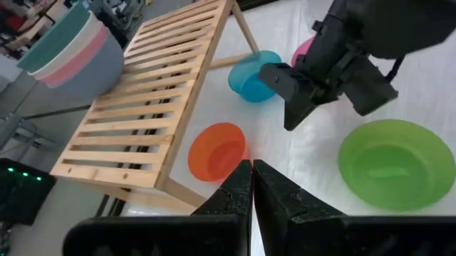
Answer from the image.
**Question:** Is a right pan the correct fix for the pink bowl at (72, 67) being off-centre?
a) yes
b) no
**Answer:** b

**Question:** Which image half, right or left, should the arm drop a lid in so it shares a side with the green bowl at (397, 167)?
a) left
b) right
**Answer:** b

